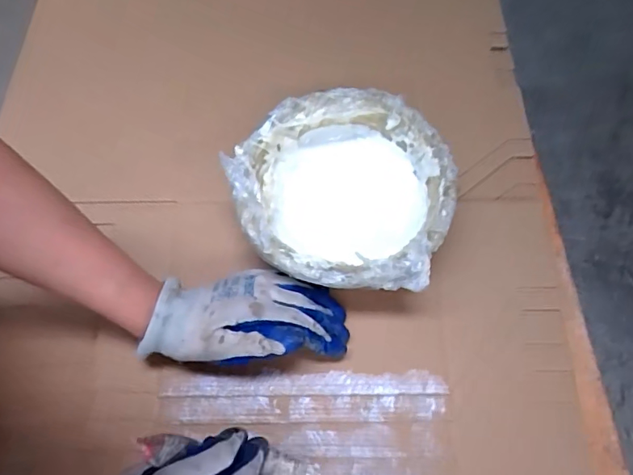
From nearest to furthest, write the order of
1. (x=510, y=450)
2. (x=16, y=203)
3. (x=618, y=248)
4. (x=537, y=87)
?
(x=16, y=203) → (x=510, y=450) → (x=618, y=248) → (x=537, y=87)

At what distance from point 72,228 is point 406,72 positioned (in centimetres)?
73.3

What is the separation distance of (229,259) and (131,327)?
0.402 ft

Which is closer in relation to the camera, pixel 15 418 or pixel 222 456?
pixel 222 456

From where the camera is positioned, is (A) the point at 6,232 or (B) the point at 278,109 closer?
(A) the point at 6,232

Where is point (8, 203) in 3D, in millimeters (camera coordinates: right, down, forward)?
(-211, -23, 339)

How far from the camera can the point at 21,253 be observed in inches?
13.96

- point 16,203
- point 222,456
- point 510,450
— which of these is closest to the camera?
point 222,456

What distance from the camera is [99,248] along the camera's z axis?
1.260ft

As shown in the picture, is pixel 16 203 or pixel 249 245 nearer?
pixel 16 203

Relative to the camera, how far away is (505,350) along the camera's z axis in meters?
0.451

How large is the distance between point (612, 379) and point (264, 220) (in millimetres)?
1197

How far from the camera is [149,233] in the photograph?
1.649ft

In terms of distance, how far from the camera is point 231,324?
1.273 ft

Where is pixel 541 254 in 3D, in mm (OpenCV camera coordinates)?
(224, 17, 490)

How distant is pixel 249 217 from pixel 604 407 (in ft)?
1.250

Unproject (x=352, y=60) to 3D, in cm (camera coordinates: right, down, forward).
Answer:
(7.3, -35.9, 100.5)

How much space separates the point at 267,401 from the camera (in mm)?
431

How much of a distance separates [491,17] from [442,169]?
426mm

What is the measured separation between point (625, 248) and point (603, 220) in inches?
3.76

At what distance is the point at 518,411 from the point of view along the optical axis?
1.461 ft

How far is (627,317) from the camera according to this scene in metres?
1.293

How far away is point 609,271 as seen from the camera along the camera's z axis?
52.58 inches
